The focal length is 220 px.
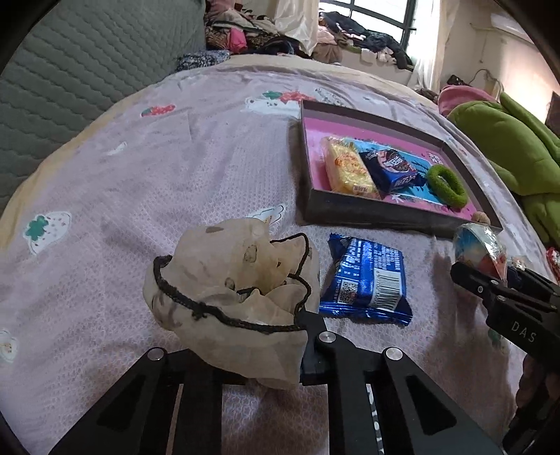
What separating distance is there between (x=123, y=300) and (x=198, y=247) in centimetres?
9.4

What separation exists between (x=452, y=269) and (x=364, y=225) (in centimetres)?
9.2

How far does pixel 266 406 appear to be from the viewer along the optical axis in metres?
0.090

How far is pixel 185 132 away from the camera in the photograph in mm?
257

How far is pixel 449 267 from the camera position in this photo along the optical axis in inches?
6.43

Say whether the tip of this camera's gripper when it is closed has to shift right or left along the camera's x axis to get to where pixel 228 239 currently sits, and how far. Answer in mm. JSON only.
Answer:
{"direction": "left", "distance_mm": 18}

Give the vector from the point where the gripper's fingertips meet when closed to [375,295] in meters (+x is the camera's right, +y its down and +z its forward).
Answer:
(0.064, 0.001, -0.003)

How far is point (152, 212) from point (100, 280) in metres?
0.074

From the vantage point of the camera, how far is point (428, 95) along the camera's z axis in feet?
3.414

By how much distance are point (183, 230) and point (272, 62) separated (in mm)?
1090

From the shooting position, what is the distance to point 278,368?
2.40 inches

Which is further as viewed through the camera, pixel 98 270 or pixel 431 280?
pixel 431 280

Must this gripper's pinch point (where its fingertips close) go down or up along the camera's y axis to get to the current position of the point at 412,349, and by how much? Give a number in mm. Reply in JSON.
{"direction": "down", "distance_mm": 43}

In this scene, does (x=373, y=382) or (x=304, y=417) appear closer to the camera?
(x=373, y=382)

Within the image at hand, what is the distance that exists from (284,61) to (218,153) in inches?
43.72

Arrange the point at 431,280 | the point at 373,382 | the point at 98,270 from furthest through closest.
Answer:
the point at 431,280 → the point at 98,270 → the point at 373,382

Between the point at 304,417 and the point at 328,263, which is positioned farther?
the point at 328,263

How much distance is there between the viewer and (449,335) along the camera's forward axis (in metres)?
0.120

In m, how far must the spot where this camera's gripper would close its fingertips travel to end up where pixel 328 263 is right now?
0.051

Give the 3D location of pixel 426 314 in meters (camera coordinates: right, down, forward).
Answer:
(0.119, 0.059, 0.134)

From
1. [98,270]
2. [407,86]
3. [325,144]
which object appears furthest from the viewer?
[407,86]

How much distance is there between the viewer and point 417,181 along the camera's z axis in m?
0.211

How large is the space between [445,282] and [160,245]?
0.245m

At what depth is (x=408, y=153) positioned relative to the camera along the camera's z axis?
28.7 cm

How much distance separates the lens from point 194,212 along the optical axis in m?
0.170

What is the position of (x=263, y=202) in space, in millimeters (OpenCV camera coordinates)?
(-11, -33, 187)

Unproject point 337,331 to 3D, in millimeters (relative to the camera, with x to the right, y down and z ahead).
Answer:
(39, 59, 125)
